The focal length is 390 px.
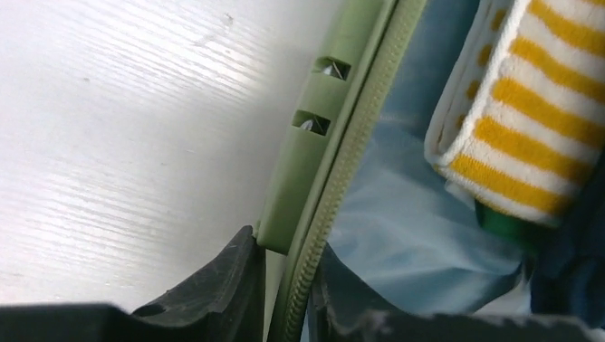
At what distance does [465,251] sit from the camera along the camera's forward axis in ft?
0.712

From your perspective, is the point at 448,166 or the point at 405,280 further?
the point at 405,280

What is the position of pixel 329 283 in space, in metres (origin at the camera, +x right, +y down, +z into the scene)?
(0.006, 0.026, 0.089)

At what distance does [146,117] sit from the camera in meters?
0.192

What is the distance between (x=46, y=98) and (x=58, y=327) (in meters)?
0.184

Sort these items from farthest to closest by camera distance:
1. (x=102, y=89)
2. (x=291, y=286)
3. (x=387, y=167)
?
(x=387, y=167) > (x=102, y=89) > (x=291, y=286)

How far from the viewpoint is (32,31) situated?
0.574 feet

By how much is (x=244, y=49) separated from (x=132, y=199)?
0.094 meters

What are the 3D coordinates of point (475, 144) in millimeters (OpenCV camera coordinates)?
(71, -11, 162)

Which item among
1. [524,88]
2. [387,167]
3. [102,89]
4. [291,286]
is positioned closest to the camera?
[291,286]

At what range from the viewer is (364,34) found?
10.4 cm

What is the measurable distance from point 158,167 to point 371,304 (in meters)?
0.151

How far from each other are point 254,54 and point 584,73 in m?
0.148

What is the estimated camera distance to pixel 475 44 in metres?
0.168

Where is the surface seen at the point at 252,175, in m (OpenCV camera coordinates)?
(-0.027, 0.002, 0.210)

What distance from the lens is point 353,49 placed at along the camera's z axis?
4.10 inches

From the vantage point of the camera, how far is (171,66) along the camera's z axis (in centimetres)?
19.1

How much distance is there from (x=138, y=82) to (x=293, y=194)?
0.396 feet

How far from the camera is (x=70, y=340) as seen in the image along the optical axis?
31mm

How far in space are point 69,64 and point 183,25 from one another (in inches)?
2.18

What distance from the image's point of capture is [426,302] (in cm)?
22.5

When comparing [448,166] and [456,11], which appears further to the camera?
[456,11]

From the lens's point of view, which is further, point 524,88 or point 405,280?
point 405,280
